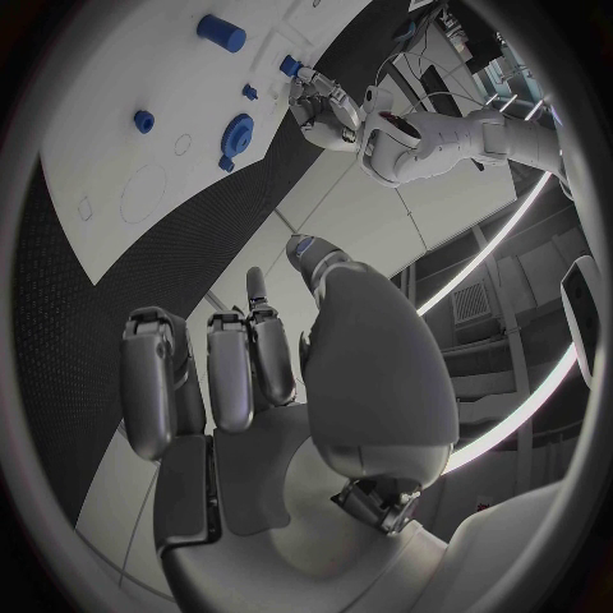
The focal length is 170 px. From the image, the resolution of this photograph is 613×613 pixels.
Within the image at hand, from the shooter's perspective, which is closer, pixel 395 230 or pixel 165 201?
pixel 165 201

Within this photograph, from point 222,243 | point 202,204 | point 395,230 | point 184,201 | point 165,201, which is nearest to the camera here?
point 165,201

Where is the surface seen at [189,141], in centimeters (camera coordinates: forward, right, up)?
(14.0, -13.3, 15.4)

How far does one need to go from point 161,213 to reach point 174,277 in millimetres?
213

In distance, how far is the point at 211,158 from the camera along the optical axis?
0.199m

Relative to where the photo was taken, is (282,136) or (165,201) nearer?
(165,201)

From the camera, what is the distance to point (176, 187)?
6.87 inches

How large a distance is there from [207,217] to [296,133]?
1.066 ft

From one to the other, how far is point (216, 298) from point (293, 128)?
3.556 ft

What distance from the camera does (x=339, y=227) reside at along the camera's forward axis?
109.2 cm

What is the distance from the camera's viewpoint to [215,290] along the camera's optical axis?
3.825ft

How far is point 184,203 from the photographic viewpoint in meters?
0.223

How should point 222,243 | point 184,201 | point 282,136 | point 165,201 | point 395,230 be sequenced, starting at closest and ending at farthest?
point 165,201 → point 184,201 → point 282,136 → point 222,243 → point 395,230

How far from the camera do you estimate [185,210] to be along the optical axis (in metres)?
0.238

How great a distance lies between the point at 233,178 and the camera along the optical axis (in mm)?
311

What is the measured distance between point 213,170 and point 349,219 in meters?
0.992

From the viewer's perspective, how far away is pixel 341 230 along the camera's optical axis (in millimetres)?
1096

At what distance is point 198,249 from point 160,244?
17.8 centimetres

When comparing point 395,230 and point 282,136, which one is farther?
point 395,230

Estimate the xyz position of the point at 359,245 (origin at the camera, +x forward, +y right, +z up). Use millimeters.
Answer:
(1110, 390, 321)

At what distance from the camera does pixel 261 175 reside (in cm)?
43.8

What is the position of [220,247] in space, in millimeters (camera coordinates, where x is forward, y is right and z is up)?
(549, -289, 162)

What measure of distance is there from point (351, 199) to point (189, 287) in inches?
39.43
